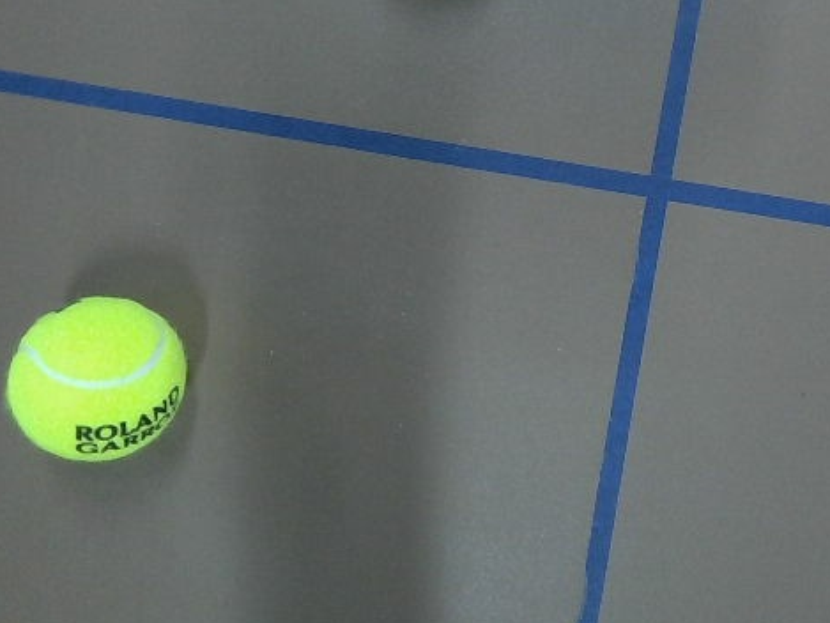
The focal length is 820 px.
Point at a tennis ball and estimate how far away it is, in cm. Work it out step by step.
Pixel: (98, 370)
Endpoints: (96, 298), (96, 461)
Apparent size = 461 − 298 = 163 px
Actual size ≈ 6.6 cm
Distance = focal length × actual size ÷ apparent size = 820 × 6.6 ÷ 163 = 33.2 cm
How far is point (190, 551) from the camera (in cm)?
38.4
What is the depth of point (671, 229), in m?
0.383
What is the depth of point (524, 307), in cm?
38.3
